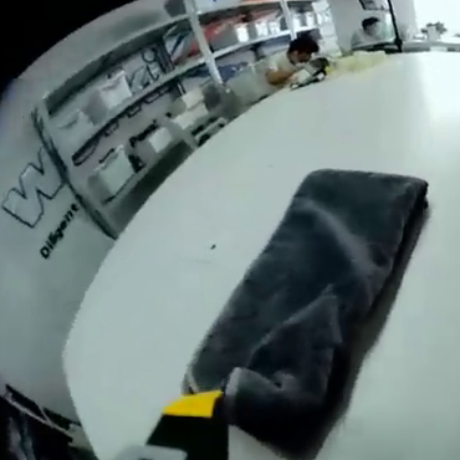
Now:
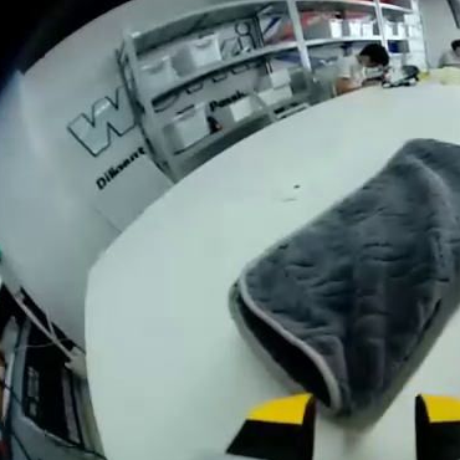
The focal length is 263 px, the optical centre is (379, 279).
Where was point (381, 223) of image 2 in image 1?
[285, 293]
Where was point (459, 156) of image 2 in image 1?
[357, 187]
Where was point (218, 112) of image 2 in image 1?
[138, 147]
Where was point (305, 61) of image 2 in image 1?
[215, 74]
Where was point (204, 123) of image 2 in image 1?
[127, 164]
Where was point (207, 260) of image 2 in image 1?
[158, 340]
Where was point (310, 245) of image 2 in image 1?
[231, 330]
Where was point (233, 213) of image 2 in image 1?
[167, 282]
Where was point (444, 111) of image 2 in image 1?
[351, 109]
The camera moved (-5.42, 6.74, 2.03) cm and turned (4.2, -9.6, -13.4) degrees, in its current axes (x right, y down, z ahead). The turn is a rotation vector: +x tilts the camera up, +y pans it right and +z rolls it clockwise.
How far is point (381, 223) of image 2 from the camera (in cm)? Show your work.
Match in image 1: (285, 293)
Lens distortion: small
Without the rotation = (285, 293) rotated by (-4.2, 9.6, 13.4) degrees = (329, 295)
Disparity in y = 295 - 223 = 72 px
Pixels from centre = 295 - 279 = 16 px
Depth = (focal length * move down - pixels from centre * move ahead) / disparity = (263 * 6.74 - 16 * 2.03) / 72 = (1772.62 - 32.48) / 72 = 1740.14 / 72 = 24.2 cm
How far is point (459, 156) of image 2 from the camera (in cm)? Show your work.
Match in image 1: (357, 187)
Lens distortion: too large to triangulate
Depth ~ 31.0 cm
